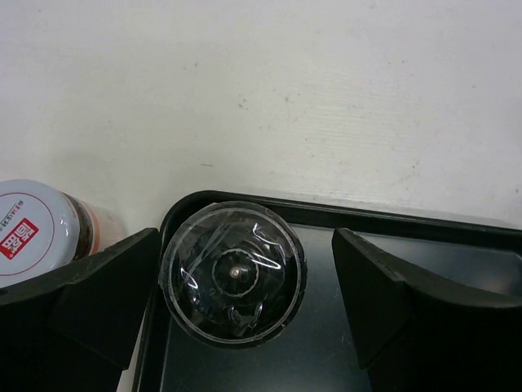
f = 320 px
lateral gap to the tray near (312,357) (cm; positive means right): 5
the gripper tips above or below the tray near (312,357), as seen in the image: above
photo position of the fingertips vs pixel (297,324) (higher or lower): higher
